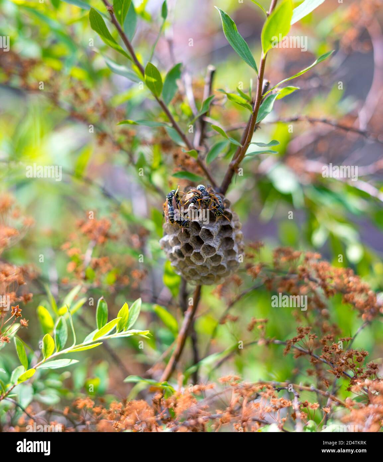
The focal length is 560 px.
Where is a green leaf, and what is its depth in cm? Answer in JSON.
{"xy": [303, 71], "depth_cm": 22.5}
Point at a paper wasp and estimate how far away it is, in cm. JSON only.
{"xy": [172, 208], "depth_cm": 25.1}
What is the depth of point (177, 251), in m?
0.256
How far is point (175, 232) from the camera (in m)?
0.255
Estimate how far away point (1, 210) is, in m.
0.338
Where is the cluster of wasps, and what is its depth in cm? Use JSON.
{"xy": [193, 198], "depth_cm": 24.7}
